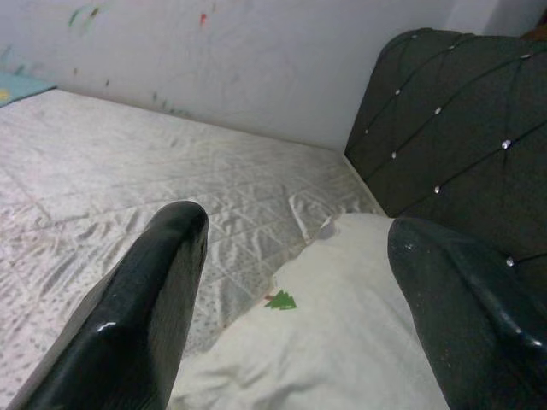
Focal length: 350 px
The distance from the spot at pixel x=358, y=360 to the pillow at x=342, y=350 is 21mm.
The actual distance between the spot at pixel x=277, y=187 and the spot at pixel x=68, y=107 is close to 780mm.
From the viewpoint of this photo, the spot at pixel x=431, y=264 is 80mm away.
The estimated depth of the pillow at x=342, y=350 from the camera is 403mm.
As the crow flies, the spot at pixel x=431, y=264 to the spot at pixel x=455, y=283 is 10mm.
